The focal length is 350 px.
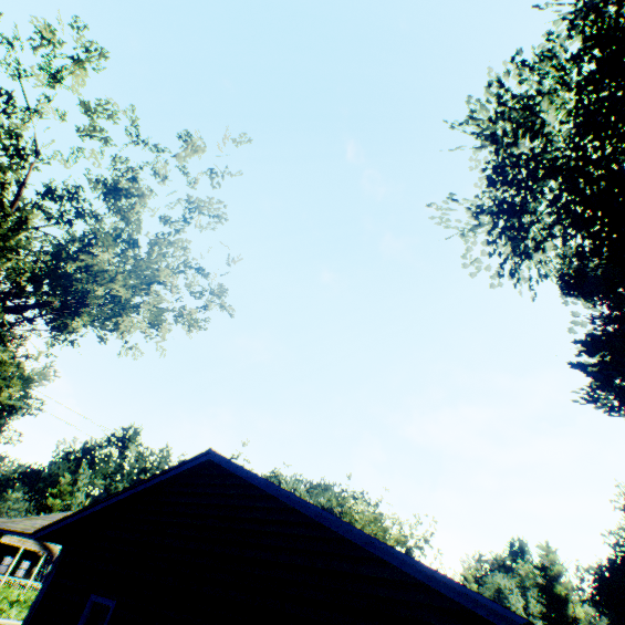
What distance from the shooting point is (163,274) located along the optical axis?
1329cm

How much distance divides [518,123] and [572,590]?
84.1 meters

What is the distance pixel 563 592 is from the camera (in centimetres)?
6768

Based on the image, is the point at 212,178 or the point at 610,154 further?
the point at 212,178

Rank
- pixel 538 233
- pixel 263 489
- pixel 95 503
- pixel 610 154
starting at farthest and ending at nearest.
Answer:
pixel 538 233
pixel 610 154
pixel 95 503
pixel 263 489

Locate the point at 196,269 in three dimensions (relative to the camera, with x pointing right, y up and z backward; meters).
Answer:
(-6.17, 2.29, -18.50)

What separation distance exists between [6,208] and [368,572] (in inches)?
571

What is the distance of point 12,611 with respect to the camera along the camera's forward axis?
2719cm

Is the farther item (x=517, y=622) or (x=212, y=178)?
(x=212, y=178)

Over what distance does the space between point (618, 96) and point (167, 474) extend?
1504 cm

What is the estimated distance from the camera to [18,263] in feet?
52.5

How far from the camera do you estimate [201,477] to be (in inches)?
360

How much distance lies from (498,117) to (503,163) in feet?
17.2

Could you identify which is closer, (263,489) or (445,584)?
(445,584)

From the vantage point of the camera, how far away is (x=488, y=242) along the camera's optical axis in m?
13.3

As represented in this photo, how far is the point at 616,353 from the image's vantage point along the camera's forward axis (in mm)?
9786

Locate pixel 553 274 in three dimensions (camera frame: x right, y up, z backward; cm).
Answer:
(961, 152, -1440)

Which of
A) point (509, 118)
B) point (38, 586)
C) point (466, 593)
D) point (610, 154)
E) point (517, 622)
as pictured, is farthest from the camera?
point (38, 586)

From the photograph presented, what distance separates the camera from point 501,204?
1443 cm

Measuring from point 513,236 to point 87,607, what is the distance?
55.3ft

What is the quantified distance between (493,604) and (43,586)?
16370mm

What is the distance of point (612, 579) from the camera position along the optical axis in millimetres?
58868

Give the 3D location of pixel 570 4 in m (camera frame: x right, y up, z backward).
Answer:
(10.33, 12.38, -14.32)
